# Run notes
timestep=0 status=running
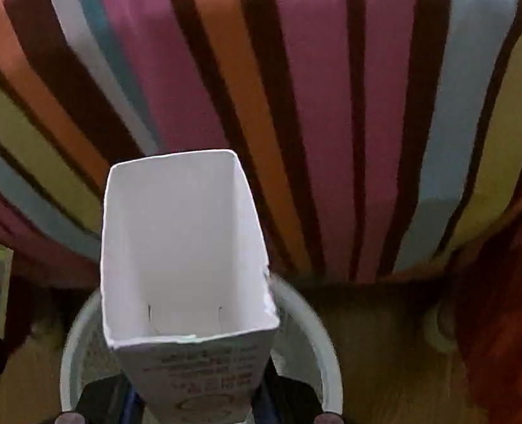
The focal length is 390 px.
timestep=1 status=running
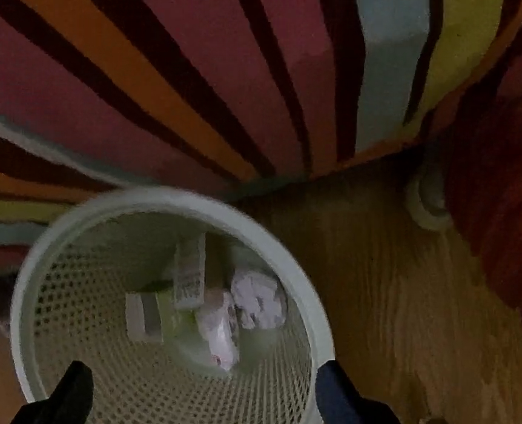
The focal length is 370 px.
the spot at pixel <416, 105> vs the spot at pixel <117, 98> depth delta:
0.076 m
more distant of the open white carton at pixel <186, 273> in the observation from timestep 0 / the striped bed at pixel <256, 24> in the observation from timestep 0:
The striped bed
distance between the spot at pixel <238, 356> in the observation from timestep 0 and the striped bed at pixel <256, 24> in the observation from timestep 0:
0.112 m
